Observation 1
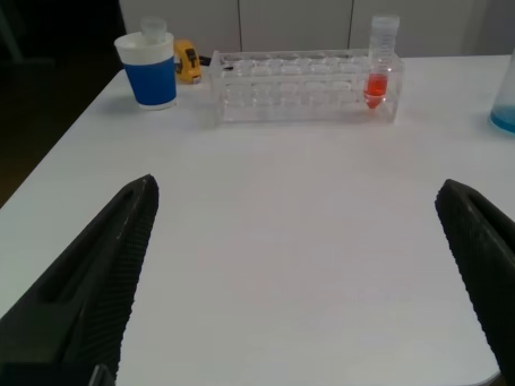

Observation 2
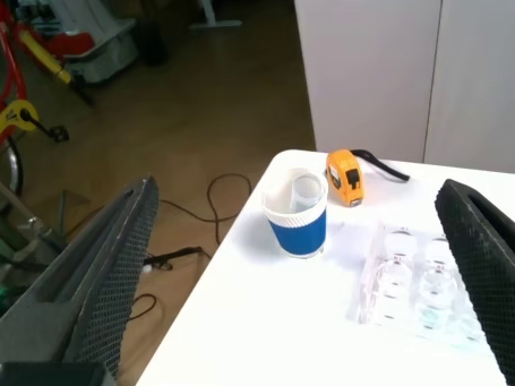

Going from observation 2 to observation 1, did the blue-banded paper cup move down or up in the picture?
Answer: up
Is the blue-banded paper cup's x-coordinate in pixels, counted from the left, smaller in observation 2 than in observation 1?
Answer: no
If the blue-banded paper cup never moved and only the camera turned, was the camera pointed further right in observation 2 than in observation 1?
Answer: no
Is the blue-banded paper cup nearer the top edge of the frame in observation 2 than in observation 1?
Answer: no
